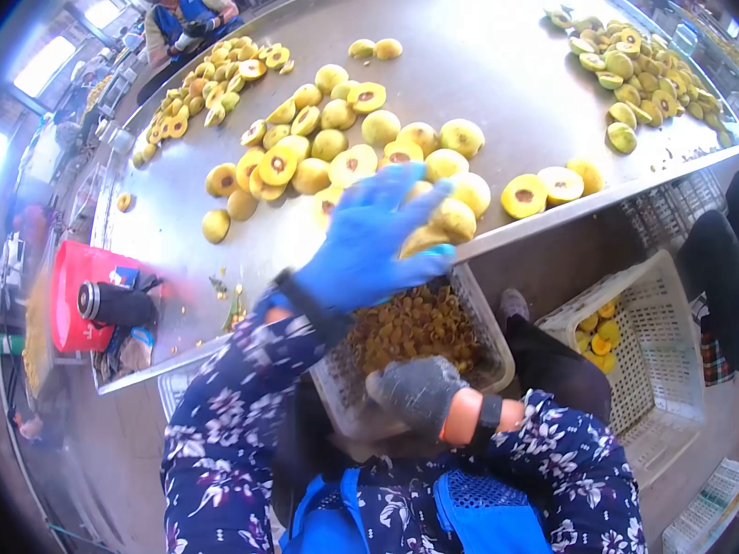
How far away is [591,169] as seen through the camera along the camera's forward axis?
0.308 metres

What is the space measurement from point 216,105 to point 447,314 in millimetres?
811

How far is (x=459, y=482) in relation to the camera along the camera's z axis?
212mm

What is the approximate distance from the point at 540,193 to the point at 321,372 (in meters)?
0.491

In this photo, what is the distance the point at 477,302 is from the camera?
479 millimetres

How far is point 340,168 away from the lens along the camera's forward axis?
0.398 meters

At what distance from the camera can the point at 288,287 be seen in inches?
9.02

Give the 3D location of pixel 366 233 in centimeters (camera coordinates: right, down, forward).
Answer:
(-0.2, -3.7, 23.6)

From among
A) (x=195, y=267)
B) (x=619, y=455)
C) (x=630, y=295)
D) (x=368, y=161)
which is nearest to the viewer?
(x=619, y=455)

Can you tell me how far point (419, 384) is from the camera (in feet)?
0.942

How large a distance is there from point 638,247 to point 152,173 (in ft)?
4.994

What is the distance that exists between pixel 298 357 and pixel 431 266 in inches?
5.38

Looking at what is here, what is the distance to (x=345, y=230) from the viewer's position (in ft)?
0.797

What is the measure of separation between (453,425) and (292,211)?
390 millimetres

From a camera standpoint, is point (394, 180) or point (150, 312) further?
point (150, 312)

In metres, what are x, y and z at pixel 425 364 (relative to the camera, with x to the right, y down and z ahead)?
(0.064, 0.101, 0.313)

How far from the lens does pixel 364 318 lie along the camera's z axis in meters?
0.756

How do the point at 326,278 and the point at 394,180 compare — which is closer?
the point at 326,278

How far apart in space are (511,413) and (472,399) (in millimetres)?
45

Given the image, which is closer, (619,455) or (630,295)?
(619,455)

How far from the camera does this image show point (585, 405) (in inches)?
9.03

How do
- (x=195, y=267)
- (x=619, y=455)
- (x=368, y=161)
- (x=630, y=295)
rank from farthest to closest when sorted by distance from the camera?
(x=630, y=295)
(x=195, y=267)
(x=368, y=161)
(x=619, y=455)

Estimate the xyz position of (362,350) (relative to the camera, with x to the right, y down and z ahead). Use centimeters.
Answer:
(-2.0, 19.4, 73.0)
